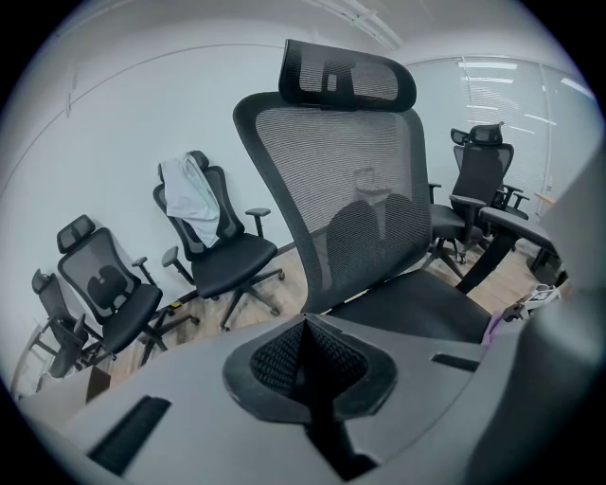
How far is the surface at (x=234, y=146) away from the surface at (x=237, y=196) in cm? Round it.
Roughly 40 cm.
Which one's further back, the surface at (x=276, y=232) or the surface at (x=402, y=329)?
The surface at (x=276, y=232) is the farther one.
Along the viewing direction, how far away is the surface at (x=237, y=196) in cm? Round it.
That's 108 cm.
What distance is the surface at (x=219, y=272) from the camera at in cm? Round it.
72 cm from the camera.
